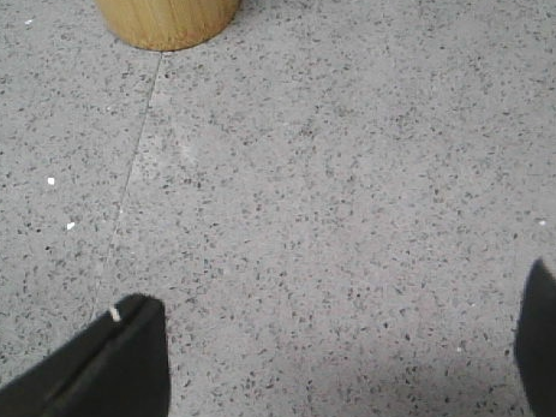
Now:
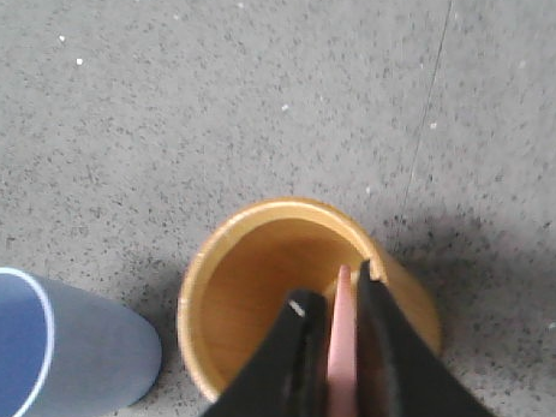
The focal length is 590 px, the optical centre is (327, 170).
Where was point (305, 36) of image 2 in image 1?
out of view
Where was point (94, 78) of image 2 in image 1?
out of view
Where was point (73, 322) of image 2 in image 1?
out of view
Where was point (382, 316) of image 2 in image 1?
on the gripper
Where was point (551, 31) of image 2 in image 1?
out of view
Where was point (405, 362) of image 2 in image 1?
on the gripper
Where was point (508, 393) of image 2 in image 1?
[298, 17]
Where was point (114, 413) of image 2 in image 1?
out of view
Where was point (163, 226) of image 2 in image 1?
out of view
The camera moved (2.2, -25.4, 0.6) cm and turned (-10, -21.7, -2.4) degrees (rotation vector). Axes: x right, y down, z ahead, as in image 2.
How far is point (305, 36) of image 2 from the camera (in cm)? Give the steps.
Match in image 1: out of view, so can't triangulate
Depth by eye ≈ 41.2 cm
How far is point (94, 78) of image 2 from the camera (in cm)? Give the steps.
Match in image 1: out of view, so can't triangulate
Depth by eye ≈ 46.3 cm
